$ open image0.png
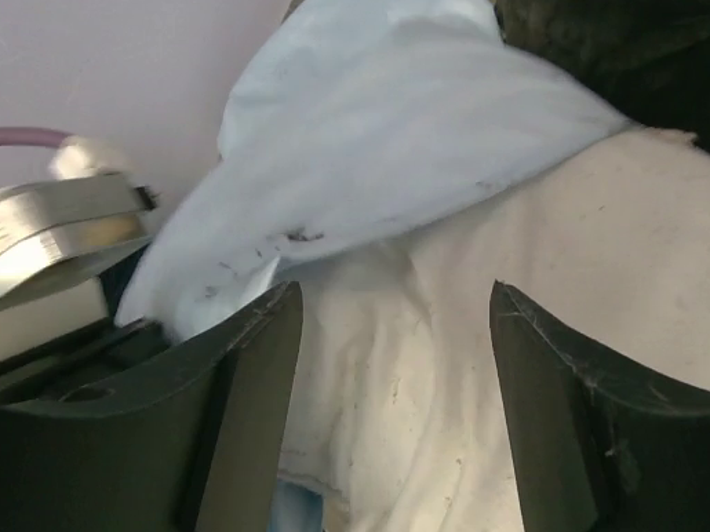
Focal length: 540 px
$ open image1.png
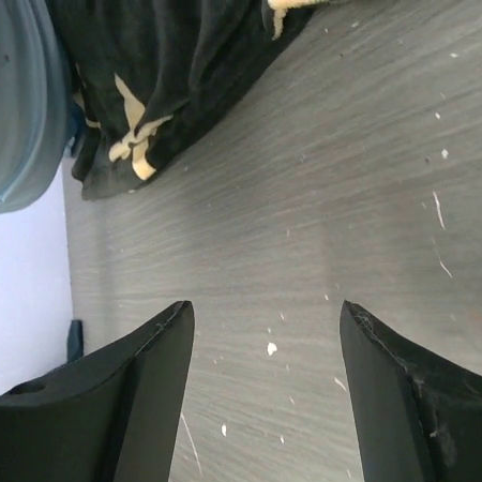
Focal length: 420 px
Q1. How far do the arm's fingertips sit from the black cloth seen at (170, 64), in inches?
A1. Around 9.7in to the black cloth seen at (170, 64).

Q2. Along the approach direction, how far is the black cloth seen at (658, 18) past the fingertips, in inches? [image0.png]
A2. Approximately 9.5in.

